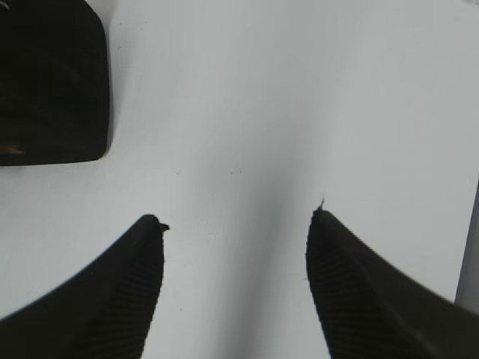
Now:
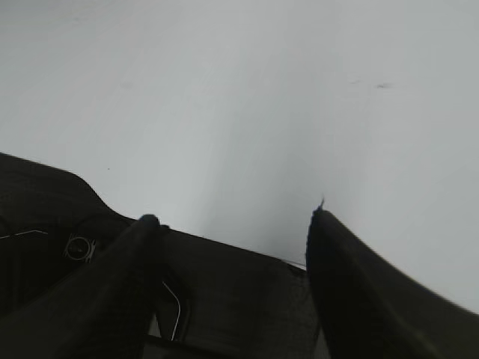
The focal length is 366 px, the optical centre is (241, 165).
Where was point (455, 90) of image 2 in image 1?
hidden
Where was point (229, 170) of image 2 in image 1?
out of view
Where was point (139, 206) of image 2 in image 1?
out of view
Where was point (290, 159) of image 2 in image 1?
[222, 348]
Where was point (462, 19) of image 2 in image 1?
[371, 219]
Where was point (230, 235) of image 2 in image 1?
out of view
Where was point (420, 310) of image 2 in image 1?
on the gripper
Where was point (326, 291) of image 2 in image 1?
on the gripper
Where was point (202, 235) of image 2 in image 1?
out of view
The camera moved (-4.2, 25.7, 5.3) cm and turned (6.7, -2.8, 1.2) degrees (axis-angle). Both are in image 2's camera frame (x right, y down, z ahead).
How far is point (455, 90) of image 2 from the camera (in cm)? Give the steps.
Same point in image 1: hidden, so can't triangulate
Depth ≈ 35.2 cm
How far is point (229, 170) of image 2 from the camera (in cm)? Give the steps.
Same point in image 1: out of view, so can't triangulate
Depth ≈ 32.7 cm
